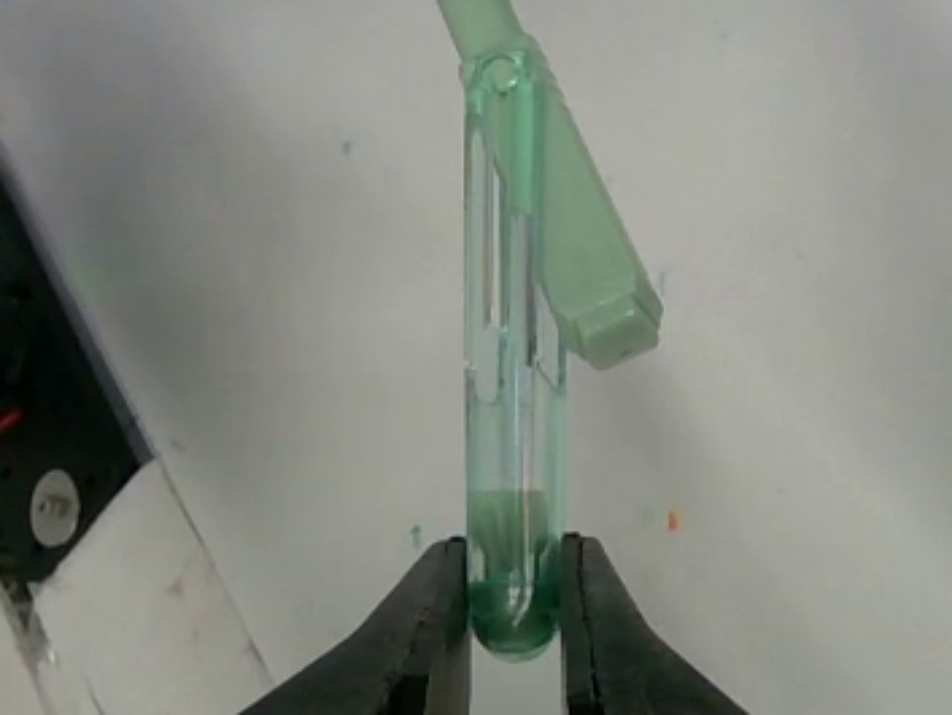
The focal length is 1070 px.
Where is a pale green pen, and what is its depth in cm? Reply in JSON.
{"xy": [559, 287], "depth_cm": 14.2}
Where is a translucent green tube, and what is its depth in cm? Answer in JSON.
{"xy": [516, 360], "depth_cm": 14.3}
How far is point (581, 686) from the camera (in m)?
0.093
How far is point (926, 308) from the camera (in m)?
0.250
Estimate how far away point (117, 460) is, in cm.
39.6
